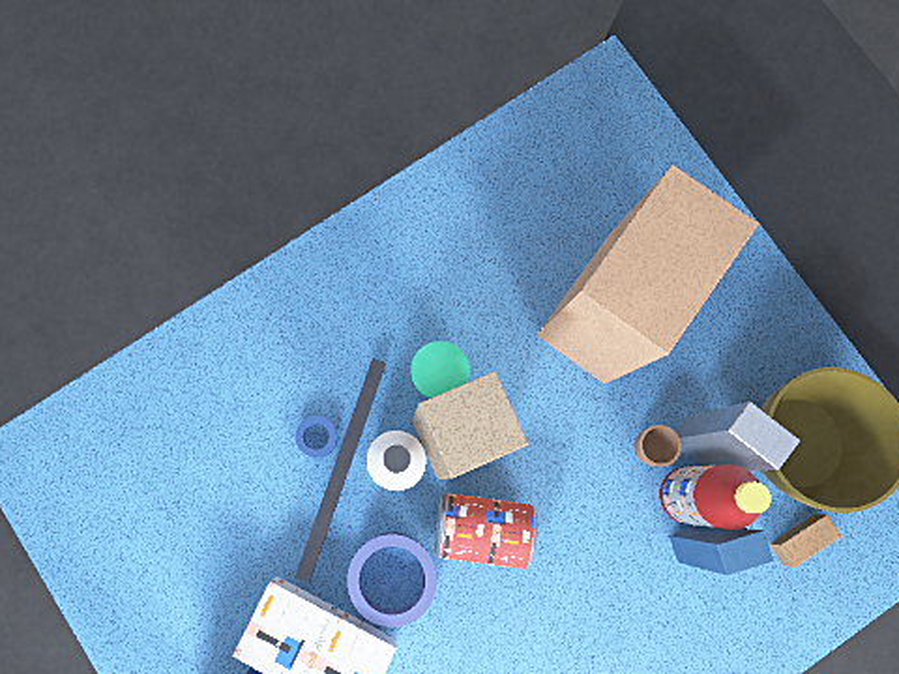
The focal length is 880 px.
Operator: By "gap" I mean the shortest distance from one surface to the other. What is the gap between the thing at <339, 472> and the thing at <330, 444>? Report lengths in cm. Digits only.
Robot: 0.7
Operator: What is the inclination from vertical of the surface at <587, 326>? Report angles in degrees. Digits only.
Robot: 0
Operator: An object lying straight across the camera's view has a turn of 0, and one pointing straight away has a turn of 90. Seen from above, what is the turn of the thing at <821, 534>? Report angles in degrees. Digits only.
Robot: 32
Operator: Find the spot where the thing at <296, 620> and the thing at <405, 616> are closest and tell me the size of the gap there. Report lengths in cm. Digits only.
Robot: 1.0
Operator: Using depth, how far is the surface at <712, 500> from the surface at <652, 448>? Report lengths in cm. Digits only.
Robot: 16.2
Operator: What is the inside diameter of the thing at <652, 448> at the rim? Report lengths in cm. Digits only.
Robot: 4.2
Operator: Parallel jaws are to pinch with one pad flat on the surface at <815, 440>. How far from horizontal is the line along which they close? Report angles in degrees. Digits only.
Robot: 90
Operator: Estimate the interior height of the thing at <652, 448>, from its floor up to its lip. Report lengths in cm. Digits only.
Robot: 3.8
